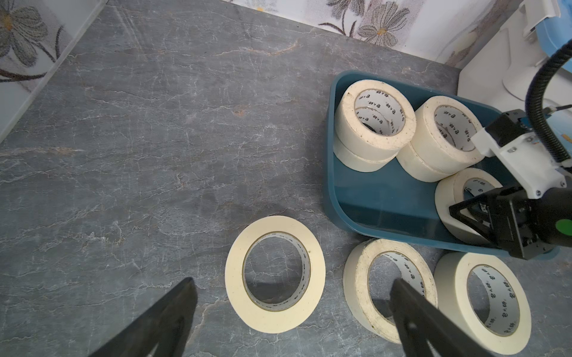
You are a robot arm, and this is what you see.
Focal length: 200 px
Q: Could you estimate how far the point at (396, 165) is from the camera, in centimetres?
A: 35.5cm
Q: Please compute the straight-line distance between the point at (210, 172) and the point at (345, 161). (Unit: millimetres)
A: 211mm
